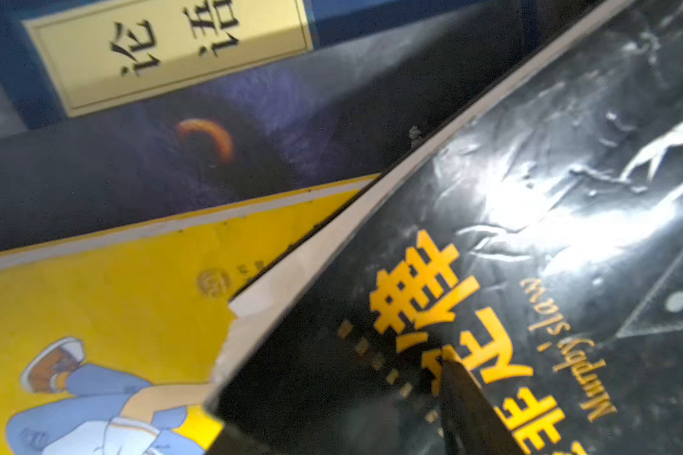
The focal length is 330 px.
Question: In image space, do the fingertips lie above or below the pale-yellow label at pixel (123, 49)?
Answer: below

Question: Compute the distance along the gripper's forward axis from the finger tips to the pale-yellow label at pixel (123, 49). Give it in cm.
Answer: 7 cm

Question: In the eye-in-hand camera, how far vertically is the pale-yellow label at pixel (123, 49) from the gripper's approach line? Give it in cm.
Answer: 8 cm up

